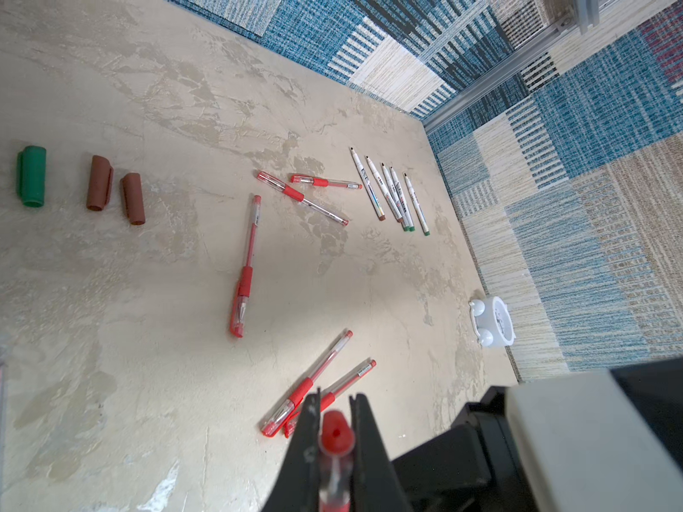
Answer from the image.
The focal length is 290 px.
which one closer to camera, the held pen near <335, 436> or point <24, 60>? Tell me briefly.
The nearer one is the held pen near <335, 436>.

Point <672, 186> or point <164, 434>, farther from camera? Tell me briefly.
Point <672, 186> sits farther back.

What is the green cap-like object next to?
It is next to two brown cap-like objects.

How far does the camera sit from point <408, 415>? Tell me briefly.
It's 15.8 inches away.

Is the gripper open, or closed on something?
Closed on a red pen

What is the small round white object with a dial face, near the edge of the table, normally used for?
Telling the time

